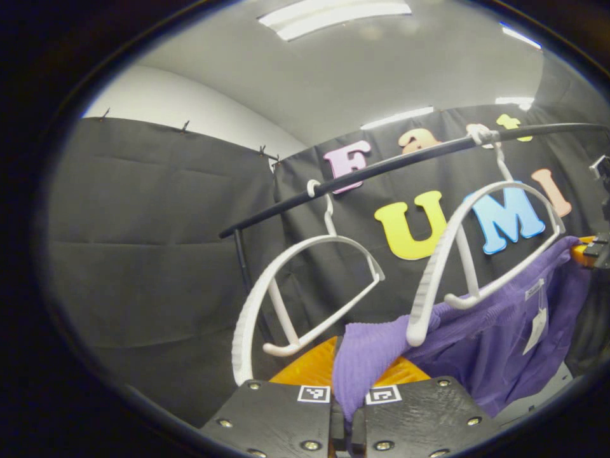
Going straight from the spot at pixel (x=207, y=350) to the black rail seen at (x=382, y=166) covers 84.8 centimeters.
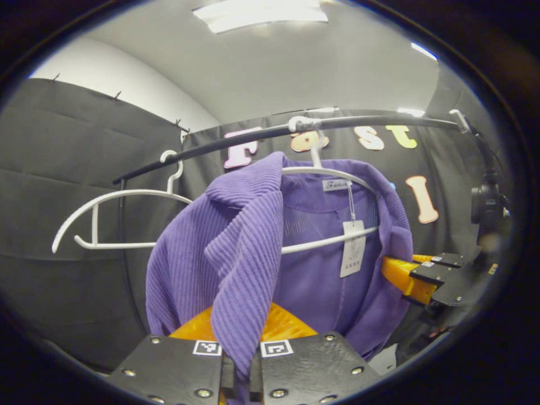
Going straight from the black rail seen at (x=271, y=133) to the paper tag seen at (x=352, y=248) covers 22.4 centimeters.
